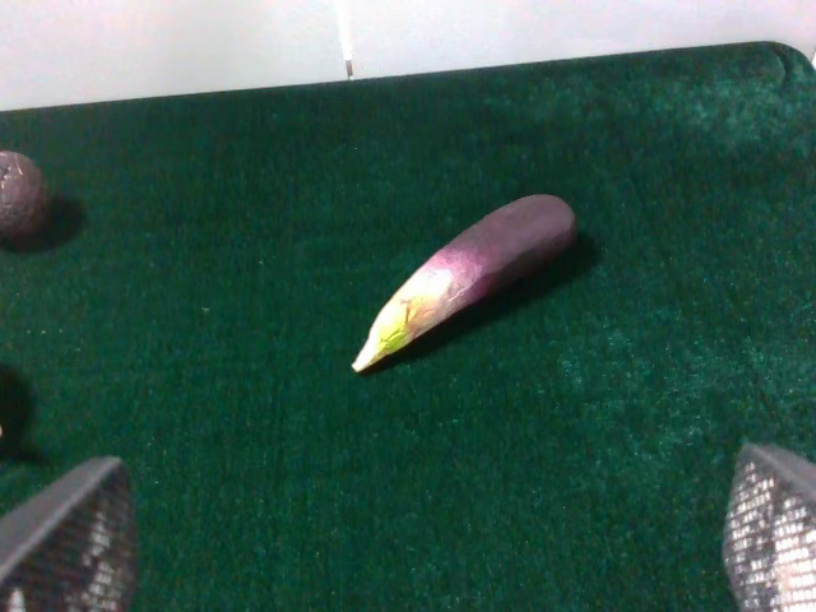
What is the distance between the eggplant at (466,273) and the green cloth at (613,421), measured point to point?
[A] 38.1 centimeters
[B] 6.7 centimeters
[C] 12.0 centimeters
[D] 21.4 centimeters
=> [C] 12.0 centimeters
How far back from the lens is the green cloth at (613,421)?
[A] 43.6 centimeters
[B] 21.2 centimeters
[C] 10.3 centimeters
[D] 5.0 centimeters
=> [A] 43.6 centimeters
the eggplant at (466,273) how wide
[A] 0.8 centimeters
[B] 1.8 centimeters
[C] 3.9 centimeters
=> [C] 3.9 centimeters
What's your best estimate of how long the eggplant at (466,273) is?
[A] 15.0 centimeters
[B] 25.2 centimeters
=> [A] 15.0 centimeters
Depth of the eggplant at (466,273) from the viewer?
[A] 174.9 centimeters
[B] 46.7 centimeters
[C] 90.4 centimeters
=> [B] 46.7 centimeters
